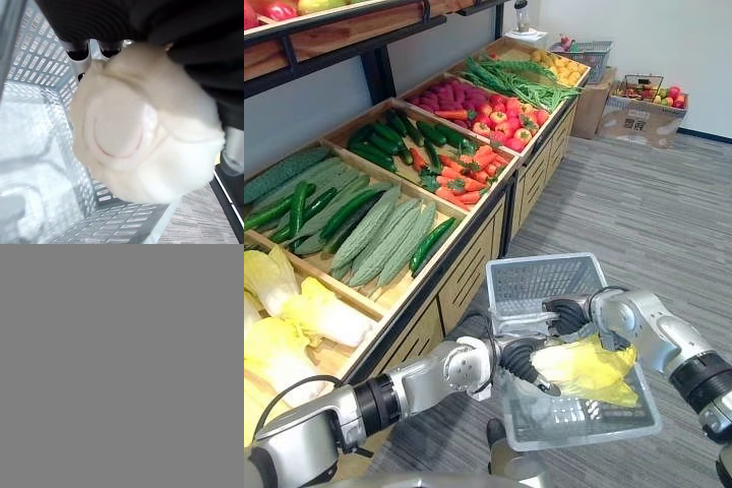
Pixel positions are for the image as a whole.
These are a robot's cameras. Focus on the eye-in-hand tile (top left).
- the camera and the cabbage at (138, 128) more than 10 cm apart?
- nope
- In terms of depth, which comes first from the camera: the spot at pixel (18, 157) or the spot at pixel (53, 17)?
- the spot at pixel (53, 17)
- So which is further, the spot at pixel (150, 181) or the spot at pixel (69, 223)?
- the spot at pixel (69, 223)
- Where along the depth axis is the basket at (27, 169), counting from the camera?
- 29.7 cm
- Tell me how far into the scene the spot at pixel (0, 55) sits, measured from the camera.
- 8.9 cm
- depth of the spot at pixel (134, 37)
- 7.9 cm
